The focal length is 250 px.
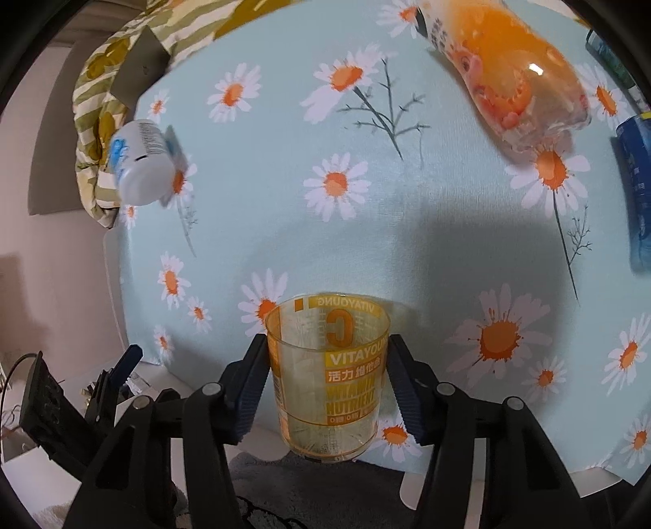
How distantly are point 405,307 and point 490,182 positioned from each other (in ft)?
0.280

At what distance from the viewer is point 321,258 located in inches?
6.00

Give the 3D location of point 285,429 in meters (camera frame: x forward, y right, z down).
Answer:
(0.109, -0.021, 0.077)

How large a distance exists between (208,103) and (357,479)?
1.157 feet

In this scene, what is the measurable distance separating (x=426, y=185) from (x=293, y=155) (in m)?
0.084

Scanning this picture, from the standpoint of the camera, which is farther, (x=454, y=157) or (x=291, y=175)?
(x=291, y=175)

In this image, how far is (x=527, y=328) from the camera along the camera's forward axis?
0.355 feet

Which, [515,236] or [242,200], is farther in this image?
[242,200]

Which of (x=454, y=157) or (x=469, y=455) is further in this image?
(x=454, y=157)

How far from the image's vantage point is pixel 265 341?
0.347ft

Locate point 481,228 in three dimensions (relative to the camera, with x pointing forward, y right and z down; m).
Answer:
(0.112, 0.081, -0.025)

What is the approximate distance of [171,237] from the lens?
0.215 m

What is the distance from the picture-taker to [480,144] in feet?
0.330

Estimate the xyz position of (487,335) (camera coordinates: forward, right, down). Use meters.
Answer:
(0.120, 0.093, 0.033)

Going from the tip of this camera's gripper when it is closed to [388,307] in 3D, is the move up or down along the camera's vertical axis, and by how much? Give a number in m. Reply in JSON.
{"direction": "up", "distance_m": 0.019}

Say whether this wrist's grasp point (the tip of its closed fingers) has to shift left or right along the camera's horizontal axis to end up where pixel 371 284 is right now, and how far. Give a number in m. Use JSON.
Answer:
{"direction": "right", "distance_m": 0.025}

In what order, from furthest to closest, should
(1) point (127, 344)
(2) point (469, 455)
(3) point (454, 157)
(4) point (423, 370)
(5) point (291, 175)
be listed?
1. (1) point (127, 344)
2. (5) point (291, 175)
3. (3) point (454, 157)
4. (4) point (423, 370)
5. (2) point (469, 455)

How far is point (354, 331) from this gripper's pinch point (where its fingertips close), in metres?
0.016

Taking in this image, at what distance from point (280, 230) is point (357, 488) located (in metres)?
0.212

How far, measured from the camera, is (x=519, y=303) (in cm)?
10.9

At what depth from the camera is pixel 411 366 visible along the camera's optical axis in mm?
88

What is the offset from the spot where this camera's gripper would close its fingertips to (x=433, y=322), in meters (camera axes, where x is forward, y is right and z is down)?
(0.003, 0.060, -0.011)

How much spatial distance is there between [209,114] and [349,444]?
0.259 m

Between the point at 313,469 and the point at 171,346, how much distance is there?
0.215 m

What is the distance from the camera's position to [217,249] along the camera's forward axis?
0.188 meters

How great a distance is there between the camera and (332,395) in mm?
93

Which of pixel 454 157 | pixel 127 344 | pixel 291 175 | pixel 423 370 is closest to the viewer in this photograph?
pixel 423 370
